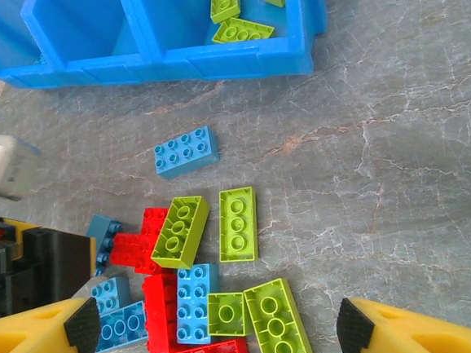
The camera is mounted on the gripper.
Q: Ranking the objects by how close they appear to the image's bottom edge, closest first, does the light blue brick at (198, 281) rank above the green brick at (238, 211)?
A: yes
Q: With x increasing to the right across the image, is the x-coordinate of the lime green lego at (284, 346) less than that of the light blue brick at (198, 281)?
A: no
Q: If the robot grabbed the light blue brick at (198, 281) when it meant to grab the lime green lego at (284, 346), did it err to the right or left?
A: left
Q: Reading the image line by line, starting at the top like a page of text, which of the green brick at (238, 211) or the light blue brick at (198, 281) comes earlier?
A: the green brick
